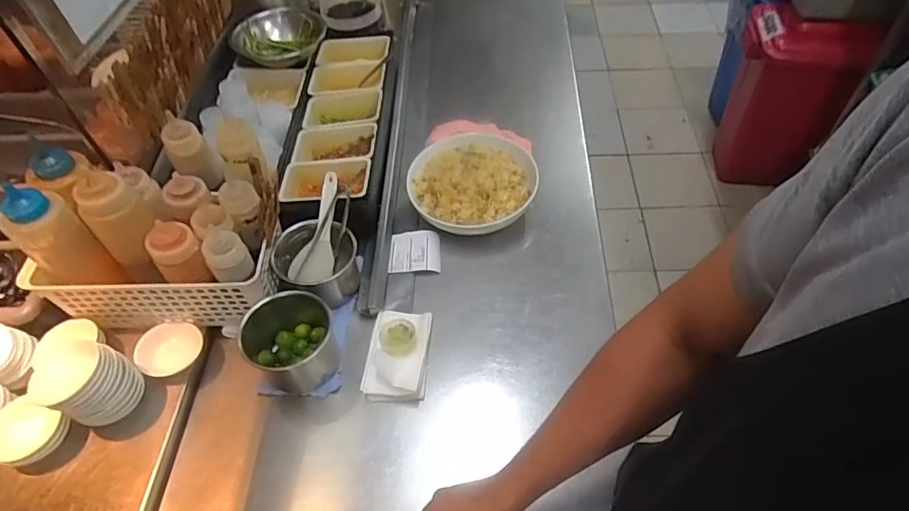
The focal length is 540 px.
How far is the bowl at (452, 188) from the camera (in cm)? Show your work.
Opposite edges: (406, 182), (539, 182)
Physical size ≈ 22.2 cm
Size in the image = 539 − 406 = 133 px
Depth = focal length × physical size / size in the image = 540 × 22.2 / 133 = 90.1 cm
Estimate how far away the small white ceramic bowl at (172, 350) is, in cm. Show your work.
Opposite edges: (133, 350), (202, 350)
Physical size ≈ 9.6 cm
Size in the image = 202 − 133 = 69 px
Depth = focal length × physical size / size in the image = 540 × 9.6 / 69 = 75.1 cm
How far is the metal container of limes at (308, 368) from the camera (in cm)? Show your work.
Opposite edges: (290, 290), (290, 394)
Physical size ≈ 14.3 cm
Size in the image = 394 − 290 = 104 px
Depth = focal length × physical size / size in the image = 540 × 14.3 / 104 = 74.2 cm
